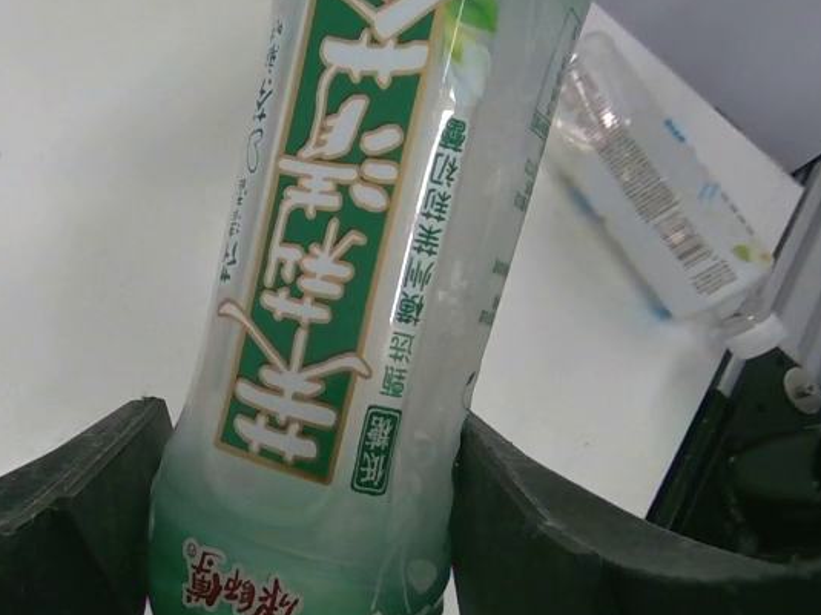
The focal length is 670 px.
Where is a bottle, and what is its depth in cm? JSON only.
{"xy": [418, 54], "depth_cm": 9.8}
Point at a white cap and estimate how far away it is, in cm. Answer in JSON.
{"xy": [761, 338], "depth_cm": 38.0}
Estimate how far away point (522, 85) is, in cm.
10.3
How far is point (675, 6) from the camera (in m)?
0.510
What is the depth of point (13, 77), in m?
0.339
